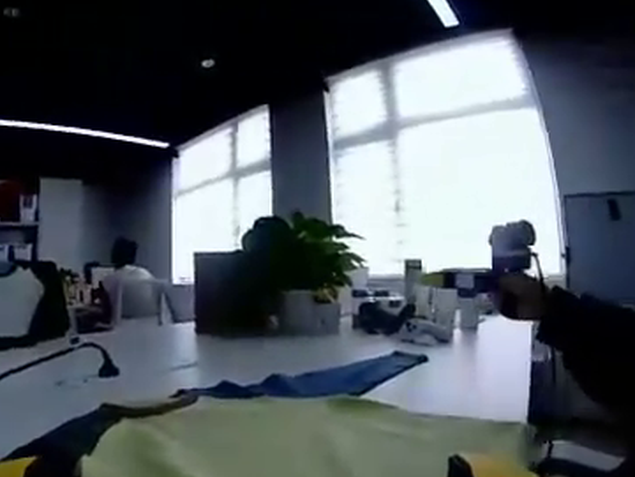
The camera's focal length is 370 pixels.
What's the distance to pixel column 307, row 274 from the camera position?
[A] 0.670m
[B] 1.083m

B

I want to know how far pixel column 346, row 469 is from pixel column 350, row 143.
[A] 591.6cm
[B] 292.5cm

B

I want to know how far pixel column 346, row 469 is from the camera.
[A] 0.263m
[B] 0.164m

A

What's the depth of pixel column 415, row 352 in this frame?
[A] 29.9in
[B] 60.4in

A

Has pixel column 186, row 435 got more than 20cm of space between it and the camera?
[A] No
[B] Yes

B

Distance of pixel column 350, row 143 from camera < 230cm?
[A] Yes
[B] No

B

